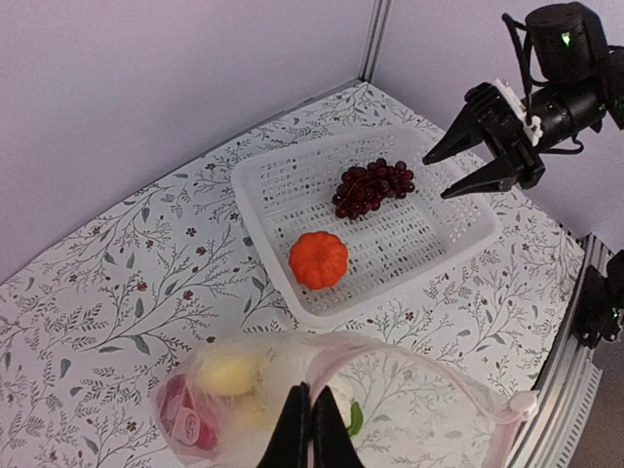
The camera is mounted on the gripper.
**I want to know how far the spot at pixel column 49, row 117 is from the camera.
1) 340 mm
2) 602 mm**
1

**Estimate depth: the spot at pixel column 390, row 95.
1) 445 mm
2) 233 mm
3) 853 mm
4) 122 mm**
3

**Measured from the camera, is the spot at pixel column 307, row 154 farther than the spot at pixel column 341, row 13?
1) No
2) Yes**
1

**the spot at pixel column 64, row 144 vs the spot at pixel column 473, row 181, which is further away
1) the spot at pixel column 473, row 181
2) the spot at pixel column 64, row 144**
2

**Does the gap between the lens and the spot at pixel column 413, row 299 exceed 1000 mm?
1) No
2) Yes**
1

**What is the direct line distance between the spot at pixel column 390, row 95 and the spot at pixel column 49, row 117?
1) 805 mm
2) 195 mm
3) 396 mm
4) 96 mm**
1

